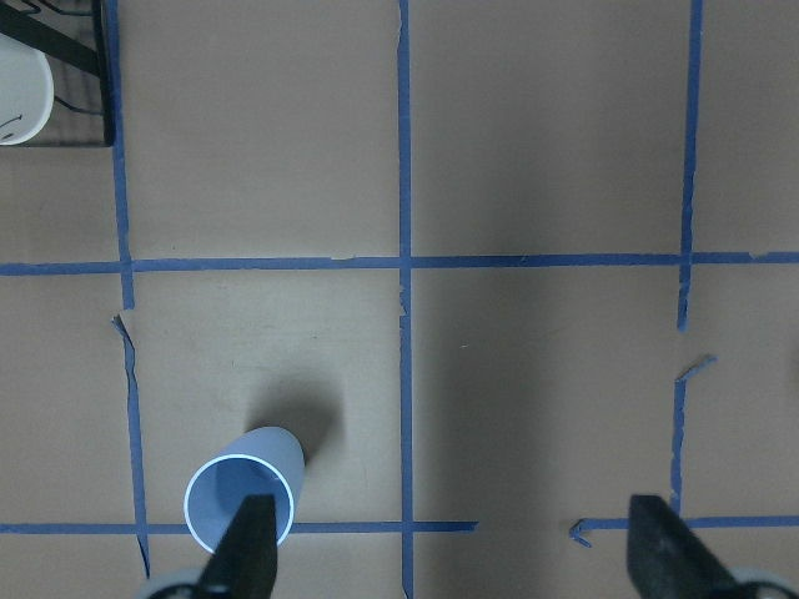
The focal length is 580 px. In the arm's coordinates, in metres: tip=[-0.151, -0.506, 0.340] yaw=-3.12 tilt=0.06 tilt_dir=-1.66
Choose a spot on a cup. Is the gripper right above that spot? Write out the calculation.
Cup: pixel (229, 477)
Going straight down, the gripper lands at: (418, 345)
Gap right in the picture ≈ -0.158 m
Gap up in the picture ≈ -0.102 m
Picture right, in the arm's axes = (cos(yaw), sin(yaw)) = (cos(-3.12), sin(-3.12)) = (-1.000, -0.022)
Picture up, in the arm's axes = (-sin(yaw), cos(yaw)) = (0.022, -1.000)
Move = gap right × picture right + gap up × picture up = -0.158 × (-1.000, -0.022) + (-0.102) × (0.022, -1.000) = (0.156, 0.105) m
New position = tip + move = (-0.151, -0.506) + (0.156, 0.105) = (0.005, -0.401) m
Distance to move = √(0.156² + 0.105²) = 0.188 m
Lined up (within 0.02 m)? 0.188 ≥ 0.02, so no
